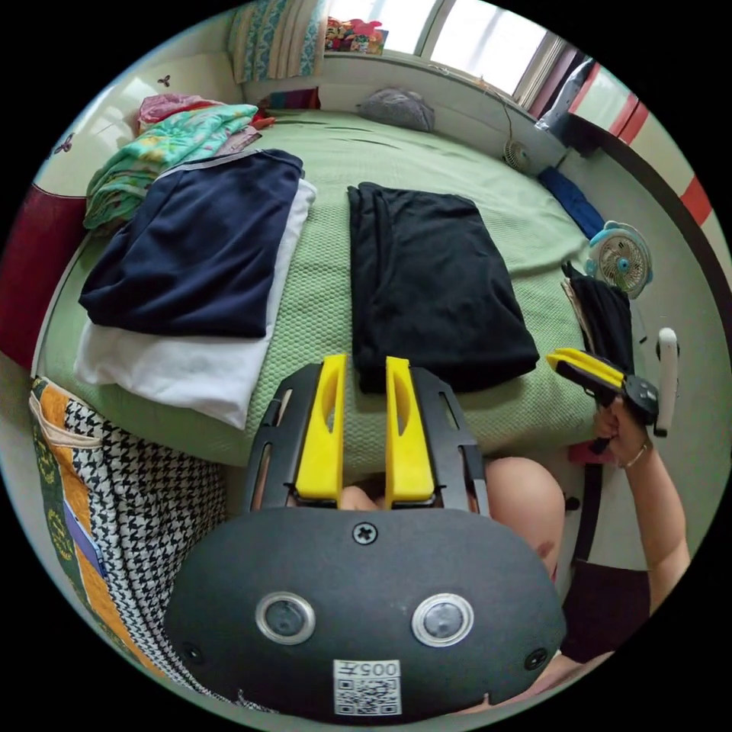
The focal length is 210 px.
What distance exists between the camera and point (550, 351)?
12.42 inches

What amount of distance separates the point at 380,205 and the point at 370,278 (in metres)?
0.178

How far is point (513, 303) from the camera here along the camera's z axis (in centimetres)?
30.4

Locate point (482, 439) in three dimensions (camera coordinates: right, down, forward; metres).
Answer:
(0.161, 0.099, 0.270)

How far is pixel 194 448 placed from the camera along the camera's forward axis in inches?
8.80

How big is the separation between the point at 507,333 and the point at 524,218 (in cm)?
54.6

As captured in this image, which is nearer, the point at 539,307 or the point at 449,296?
the point at 449,296

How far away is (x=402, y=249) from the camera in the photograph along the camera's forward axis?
0.304m

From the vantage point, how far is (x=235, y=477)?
0.561 meters

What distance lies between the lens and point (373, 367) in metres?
0.253

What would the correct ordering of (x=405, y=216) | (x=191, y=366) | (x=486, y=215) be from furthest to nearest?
(x=486, y=215), (x=405, y=216), (x=191, y=366)

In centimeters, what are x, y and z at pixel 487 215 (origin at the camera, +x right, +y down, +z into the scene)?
(30.4, -39.8, 41.4)

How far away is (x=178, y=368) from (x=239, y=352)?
0.262 feet

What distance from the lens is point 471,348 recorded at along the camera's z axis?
0.281 metres

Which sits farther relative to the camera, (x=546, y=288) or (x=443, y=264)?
(x=546, y=288)

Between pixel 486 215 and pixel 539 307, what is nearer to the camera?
pixel 539 307

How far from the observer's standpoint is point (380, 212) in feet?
1.036

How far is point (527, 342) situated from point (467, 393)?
144mm

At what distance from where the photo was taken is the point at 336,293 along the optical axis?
27.3 centimetres

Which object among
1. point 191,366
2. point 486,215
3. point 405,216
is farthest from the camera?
point 486,215

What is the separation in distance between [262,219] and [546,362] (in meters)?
0.498

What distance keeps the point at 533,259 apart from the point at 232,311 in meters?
0.622

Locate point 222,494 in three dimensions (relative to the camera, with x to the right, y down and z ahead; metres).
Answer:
(-0.455, 0.383, 0.498)
